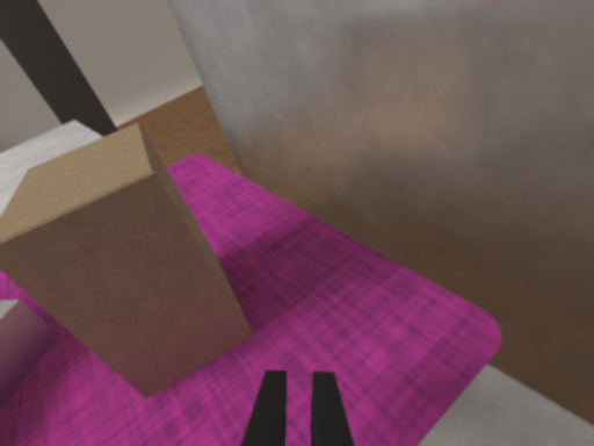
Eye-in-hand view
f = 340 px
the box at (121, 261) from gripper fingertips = 7.1 cm
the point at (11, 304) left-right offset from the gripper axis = 14.5 cm left
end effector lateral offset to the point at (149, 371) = 6.0 cm left
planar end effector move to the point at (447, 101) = 16.6 cm right, then 15.0 cm up
